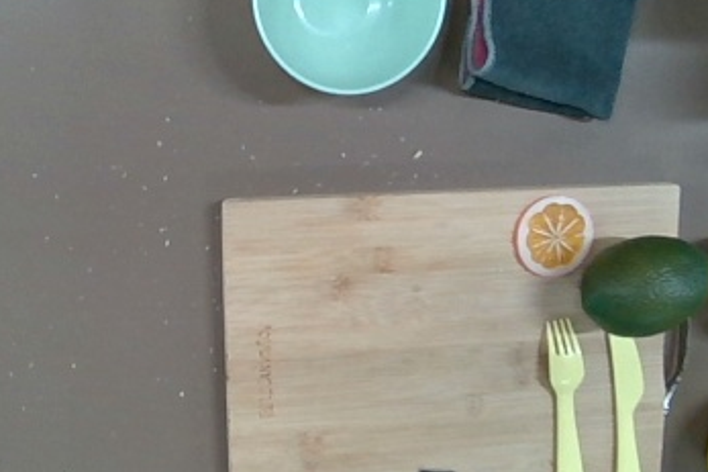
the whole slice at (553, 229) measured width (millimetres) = 57
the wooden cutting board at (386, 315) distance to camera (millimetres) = 554
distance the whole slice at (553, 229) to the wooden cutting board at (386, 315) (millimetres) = 132
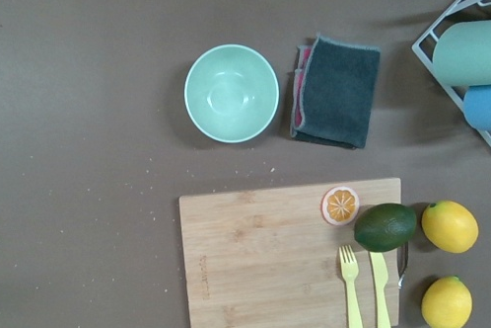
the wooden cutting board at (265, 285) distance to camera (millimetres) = 568
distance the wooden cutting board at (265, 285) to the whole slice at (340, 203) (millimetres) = 163
